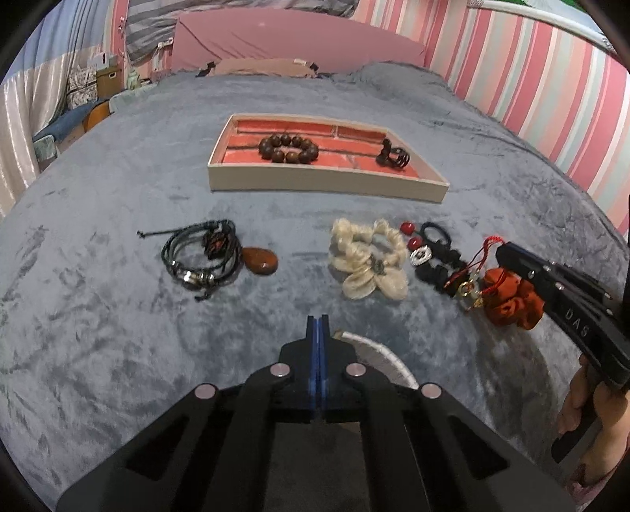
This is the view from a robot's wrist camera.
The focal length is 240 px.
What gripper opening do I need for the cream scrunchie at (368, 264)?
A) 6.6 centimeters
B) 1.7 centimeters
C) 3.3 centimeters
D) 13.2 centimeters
A
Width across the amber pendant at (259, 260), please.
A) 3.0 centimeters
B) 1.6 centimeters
A
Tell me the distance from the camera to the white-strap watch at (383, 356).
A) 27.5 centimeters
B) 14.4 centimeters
B
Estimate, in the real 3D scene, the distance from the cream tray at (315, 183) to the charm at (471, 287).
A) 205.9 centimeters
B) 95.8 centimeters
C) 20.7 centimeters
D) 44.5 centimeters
C
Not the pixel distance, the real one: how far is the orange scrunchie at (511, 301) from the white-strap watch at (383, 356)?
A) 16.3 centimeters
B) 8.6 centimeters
A
